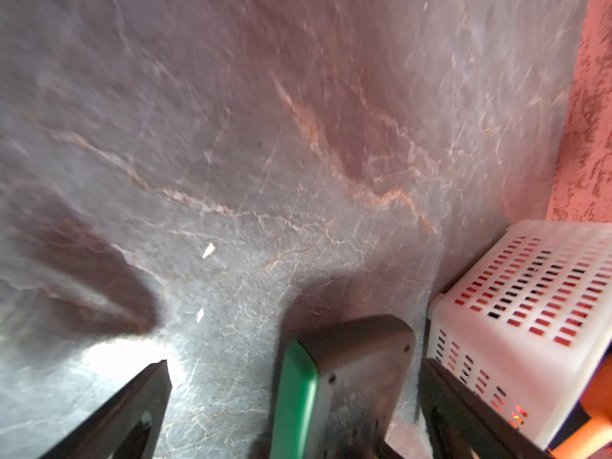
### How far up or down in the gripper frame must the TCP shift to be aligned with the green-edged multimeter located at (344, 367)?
down 1.0 inches

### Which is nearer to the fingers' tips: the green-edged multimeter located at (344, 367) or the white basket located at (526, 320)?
the green-edged multimeter

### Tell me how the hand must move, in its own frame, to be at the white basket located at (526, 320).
right 7.2 inches, down 2.6 inches and forward 3.4 inches

